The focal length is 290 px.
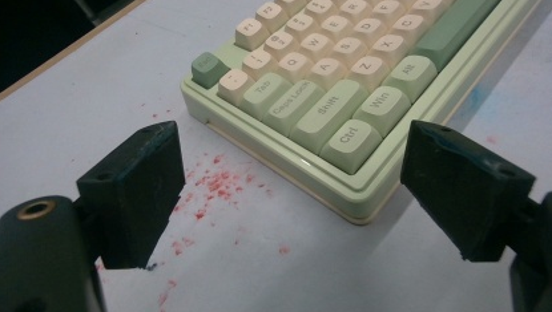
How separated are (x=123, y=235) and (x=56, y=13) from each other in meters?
1.739

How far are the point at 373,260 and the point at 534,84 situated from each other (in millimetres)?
121

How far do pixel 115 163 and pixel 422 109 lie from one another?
121 millimetres

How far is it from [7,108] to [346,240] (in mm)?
385

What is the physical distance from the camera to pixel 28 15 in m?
1.300

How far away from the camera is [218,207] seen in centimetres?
15.5

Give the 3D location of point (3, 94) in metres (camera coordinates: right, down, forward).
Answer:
(-0.370, -0.083, 0.392)

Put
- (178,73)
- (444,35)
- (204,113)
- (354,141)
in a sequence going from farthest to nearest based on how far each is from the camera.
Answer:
(178,73) → (204,113) → (444,35) → (354,141)

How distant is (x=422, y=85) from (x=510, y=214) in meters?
0.081

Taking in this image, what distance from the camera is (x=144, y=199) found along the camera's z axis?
7.7 cm

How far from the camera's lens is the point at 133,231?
0.072 m

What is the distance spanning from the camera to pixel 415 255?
0.114 metres

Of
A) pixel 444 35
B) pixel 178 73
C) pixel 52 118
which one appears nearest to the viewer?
pixel 444 35

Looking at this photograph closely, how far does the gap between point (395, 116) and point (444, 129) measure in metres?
0.037

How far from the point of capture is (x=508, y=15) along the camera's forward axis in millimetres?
147

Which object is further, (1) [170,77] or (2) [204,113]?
(1) [170,77]

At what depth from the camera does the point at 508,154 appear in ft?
0.413

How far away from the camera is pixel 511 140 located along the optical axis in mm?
129

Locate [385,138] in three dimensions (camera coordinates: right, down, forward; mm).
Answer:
(47, -7, 125)

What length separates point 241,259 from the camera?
0.441ft

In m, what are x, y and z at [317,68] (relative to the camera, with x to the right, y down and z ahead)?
(0.022, -0.046, 0.151)

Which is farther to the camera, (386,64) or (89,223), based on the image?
(386,64)

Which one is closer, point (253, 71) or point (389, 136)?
point (389, 136)
